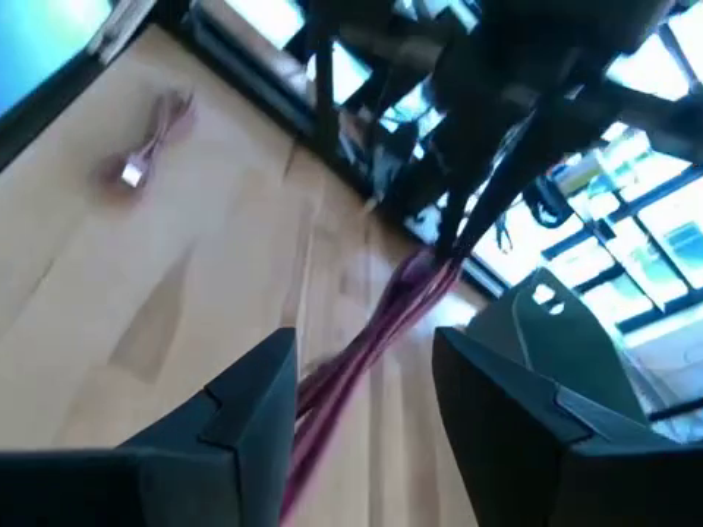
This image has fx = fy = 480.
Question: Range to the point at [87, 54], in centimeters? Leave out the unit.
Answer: 37.3

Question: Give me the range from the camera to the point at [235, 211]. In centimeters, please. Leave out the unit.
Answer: 40.9

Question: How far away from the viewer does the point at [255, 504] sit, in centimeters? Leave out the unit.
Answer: 6.8

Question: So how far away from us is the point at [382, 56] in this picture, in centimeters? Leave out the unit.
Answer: 20.2

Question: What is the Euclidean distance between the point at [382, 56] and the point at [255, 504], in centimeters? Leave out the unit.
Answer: 18.4

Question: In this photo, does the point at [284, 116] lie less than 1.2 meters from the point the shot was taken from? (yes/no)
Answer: yes

